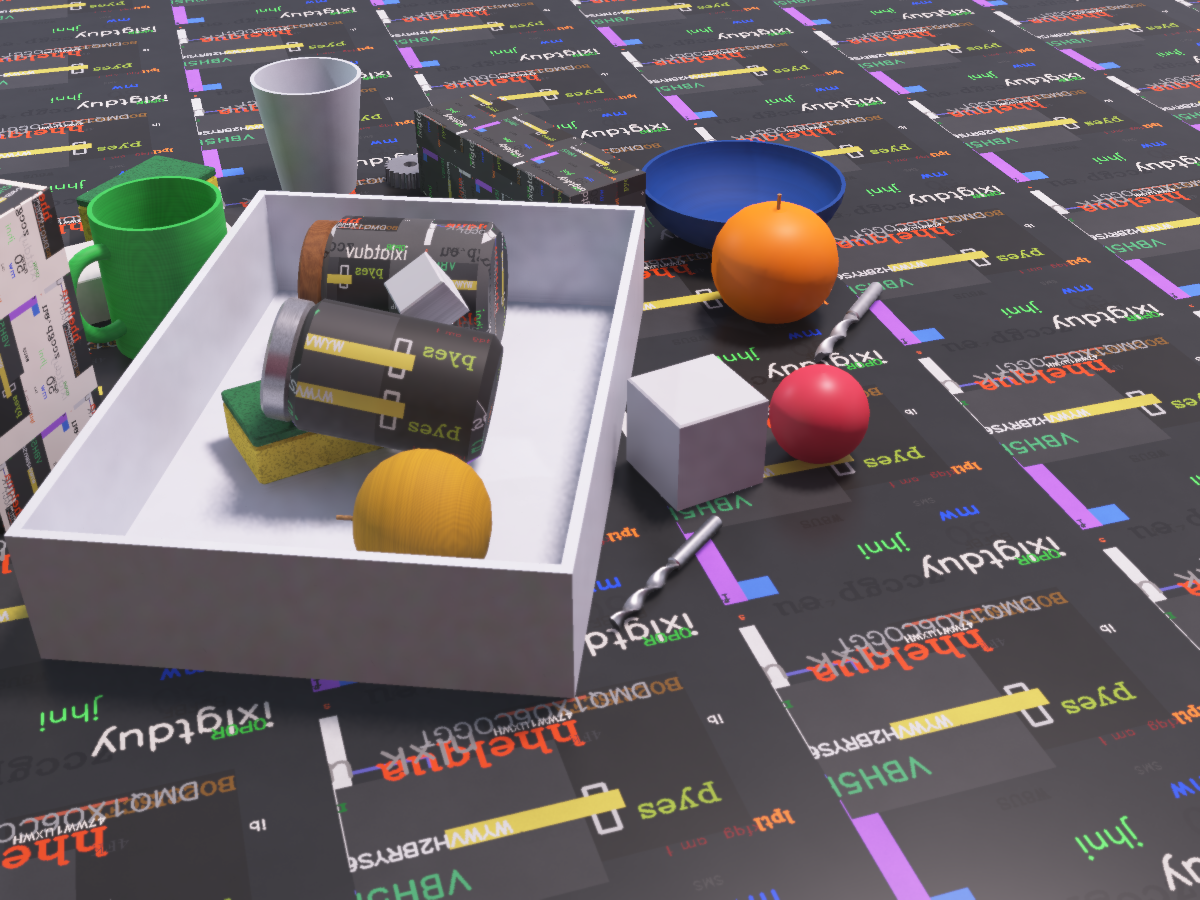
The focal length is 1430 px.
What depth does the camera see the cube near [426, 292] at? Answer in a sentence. From the viewpoint of this photo, the cube near [426, 292] is 81.7 cm away.
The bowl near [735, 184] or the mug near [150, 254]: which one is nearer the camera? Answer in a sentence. Comparing the bowl near [735, 184] with the mug near [150, 254], the nearer to the camera is the mug.
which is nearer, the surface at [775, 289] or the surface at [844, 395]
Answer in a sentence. For the surface at [775, 289] versus the surface at [844, 395], closer to the camera is the surface at [844, 395].
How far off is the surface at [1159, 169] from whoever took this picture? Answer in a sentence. The distance from the camera to the surface at [1159, 169] is 116.8 cm.
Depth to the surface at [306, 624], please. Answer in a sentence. The surface at [306, 624] has a depth from the camera of 65.8 cm.
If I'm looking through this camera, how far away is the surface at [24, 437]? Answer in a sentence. The surface at [24, 437] sits 76.7 cm from the camera.
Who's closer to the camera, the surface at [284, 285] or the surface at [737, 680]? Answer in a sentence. Measured from the camera, the closer of the surface at [284, 285] and the surface at [737, 680] is the surface at [737, 680].
